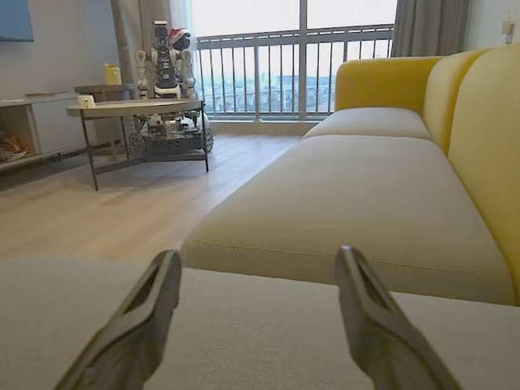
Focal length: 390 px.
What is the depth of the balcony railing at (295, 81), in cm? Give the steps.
Physical span: about 75.0 cm
Edges: (292, 30), (298, 119)
Span in pixels = sqrt((298 - 292)^2 + (119 - 30)^2) = 89 px
Distance from the camera = focal length * physical span / span in pixels = 390 * 75.0 / 89 = 328.7 cm
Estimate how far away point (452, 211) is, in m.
0.71
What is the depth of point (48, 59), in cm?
260.2
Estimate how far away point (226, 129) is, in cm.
365.6
